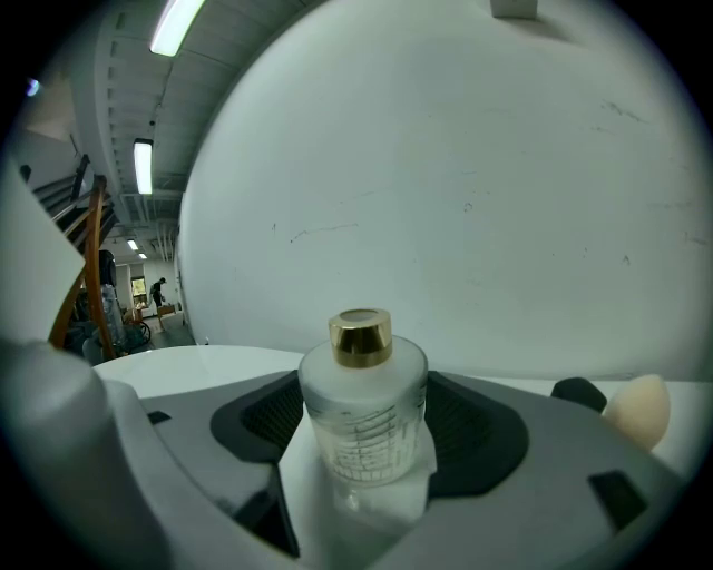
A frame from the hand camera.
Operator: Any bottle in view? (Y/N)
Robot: Y.
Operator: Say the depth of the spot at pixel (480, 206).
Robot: 133 mm.
